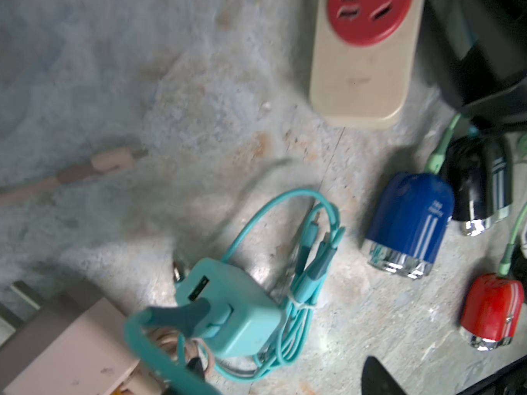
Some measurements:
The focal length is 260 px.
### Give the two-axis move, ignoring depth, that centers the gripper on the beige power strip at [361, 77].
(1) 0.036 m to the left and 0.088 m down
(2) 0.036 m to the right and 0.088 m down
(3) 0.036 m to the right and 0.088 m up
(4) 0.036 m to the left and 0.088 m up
3

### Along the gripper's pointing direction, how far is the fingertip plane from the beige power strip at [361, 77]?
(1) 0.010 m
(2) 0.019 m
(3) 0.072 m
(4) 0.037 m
3

